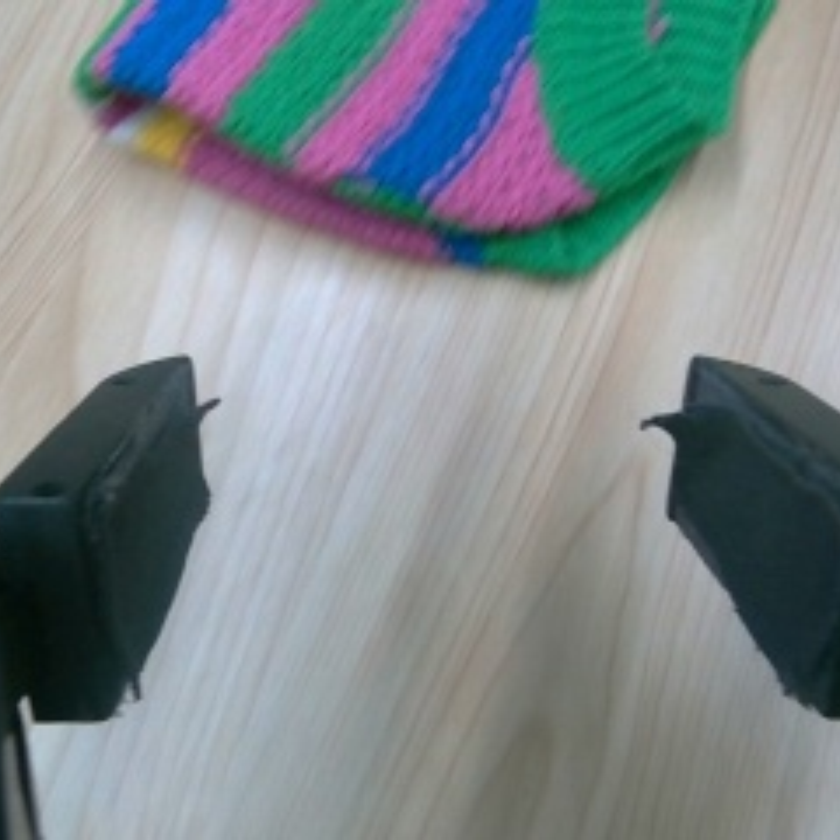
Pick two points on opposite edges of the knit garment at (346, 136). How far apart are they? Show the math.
Real span ≈ 13.7 cm
Edges: (113, 136), (712, 136)
Apparent span = 712 − 113 = 599 px
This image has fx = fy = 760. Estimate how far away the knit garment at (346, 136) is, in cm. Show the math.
Distance from the camera = focal length × real span ÷ apparent span = 760 × 13.7 ÷ 599 = 17.4 cm
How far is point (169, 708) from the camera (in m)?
0.14
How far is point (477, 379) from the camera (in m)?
0.15
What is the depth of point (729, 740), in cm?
12.5
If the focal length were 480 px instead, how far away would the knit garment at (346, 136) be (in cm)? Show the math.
Distance from the camera = focal length × real span ÷ apparent span = 480 × 13.7 ÷ 599 = 11.0 cm
